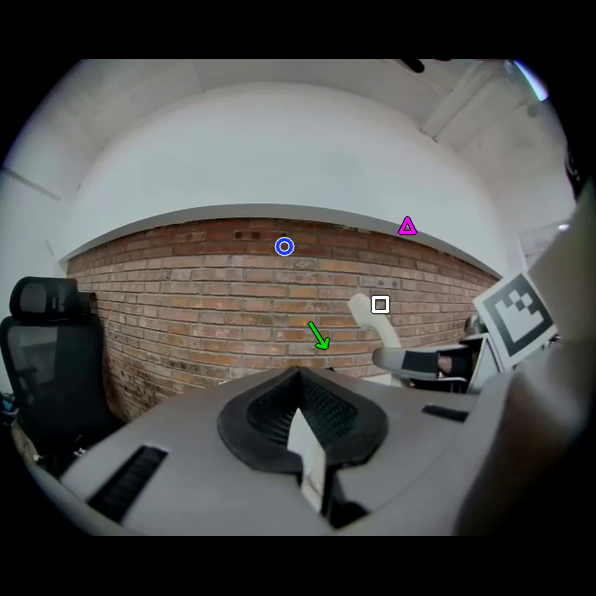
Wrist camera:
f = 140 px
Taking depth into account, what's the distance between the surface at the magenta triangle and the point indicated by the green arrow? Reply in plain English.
Straight-line distance, the surface at the magenta triangle to the point indicated by the green arrow: 0.613 m.
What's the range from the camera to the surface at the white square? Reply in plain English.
The distance between the lens and the surface at the white square is 0.583 m.
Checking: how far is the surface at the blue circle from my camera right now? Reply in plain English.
Measured from the camera, the surface at the blue circle is 0.551 m away.
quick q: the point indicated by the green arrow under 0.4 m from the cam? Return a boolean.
False
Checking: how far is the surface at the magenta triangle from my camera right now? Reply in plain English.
The distance from the camera to the surface at the magenta triangle is 0.453 m.
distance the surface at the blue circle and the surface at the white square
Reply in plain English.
The direct distance between the surface at the blue circle and the surface at the white square works out to 0.498 m.
